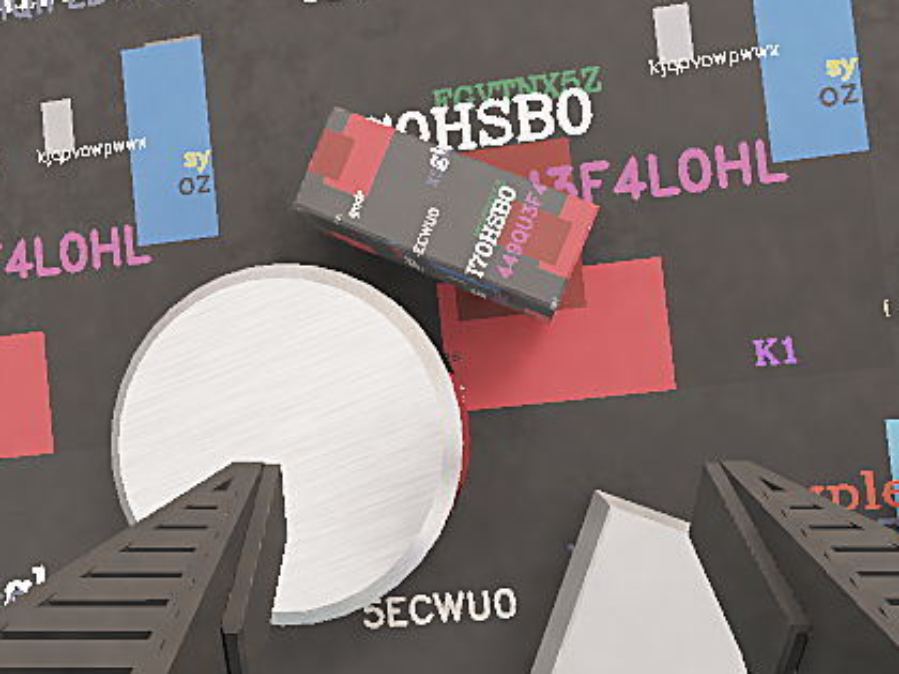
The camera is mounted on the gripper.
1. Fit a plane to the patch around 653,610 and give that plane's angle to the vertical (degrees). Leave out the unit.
90
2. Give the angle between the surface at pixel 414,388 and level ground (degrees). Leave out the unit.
0
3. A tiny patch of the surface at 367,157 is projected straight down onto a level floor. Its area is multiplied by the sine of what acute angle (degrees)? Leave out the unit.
90
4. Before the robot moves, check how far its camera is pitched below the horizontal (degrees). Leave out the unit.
83
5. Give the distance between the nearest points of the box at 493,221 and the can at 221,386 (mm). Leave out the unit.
10
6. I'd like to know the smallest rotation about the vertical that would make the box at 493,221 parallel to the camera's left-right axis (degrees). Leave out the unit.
23
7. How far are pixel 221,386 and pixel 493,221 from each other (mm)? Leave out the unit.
73
